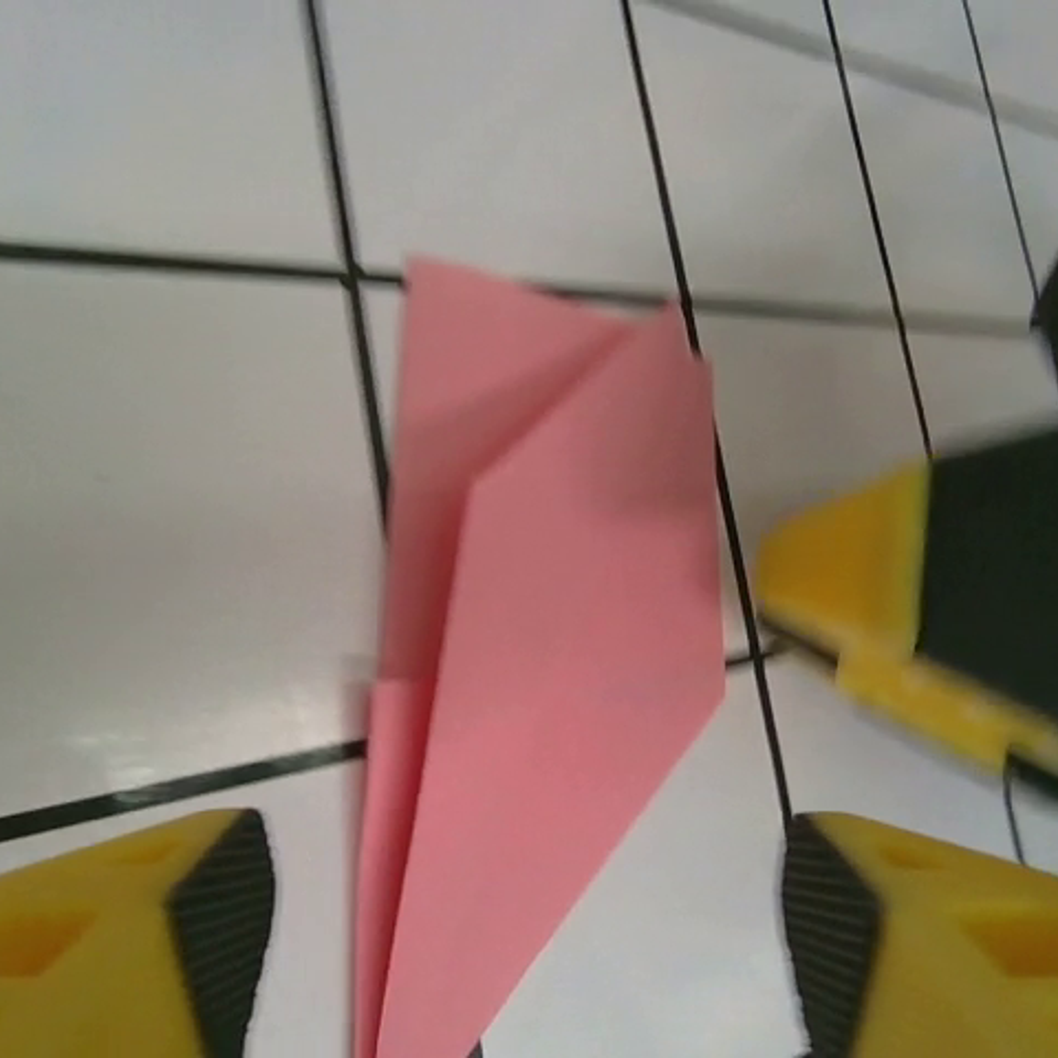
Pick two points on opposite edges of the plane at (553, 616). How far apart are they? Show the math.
Real size ~ 15.8 cm
Edge pixels: (524, 977), (579, 305)
Apparent size = sqrt((579 - 524)**2 + (977 - 305)**2) = 674 px
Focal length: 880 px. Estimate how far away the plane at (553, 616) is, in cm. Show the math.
Distance from the camera = focal length * real size / apparent size = 880 * 15.8 / 674 = 20.6 cm
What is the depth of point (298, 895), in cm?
16.2
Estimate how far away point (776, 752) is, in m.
0.232
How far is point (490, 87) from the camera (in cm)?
22.2
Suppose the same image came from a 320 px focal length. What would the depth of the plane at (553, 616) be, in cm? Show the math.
Distance from the camera = focal length * real size / apparent size = 320 * 15.8 / 674 = 7.5 cm
